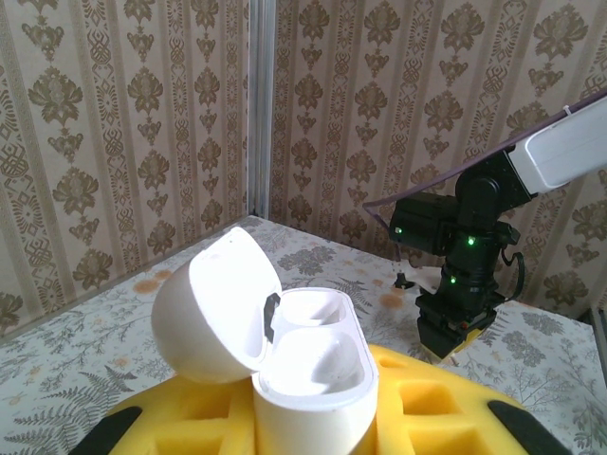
(1) Depth estimate for the point at (279, 229), please.
Solution: 84 cm
(2) Between the point at (45, 309) and the point at (279, 229), what's the distance?
Solution: 45 cm
(3) Determine whether the point at (386, 72) is located at a distance greater than 130 cm from the camera. Answer yes or no.
Solution: No
(4) From where this photo was taken, how far away is the point at (17, 104)?
Solution: 46 cm
(5) The point at (45, 309) — depth?
Solution: 55 cm
(6) Judging by depth only, is the point at (155, 393) nearer to the viewer than the point at (362, 154)? Answer yes or no.
Solution: Yes
